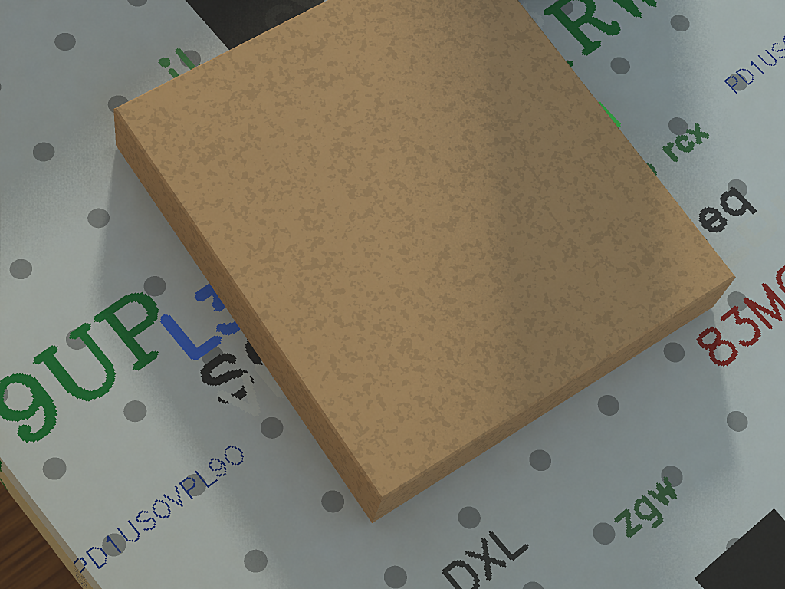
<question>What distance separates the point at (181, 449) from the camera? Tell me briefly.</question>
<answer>Somewhere near 569 millimeters.</answer>
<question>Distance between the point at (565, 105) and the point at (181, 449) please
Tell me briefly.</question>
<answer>Around 187 millimeters, point to point.</answer>
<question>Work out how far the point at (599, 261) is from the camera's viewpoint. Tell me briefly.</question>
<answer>Estimated at 585 millimeters.</answer>
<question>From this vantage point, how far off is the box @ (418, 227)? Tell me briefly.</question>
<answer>Looks like 581 millimeters.</answer>
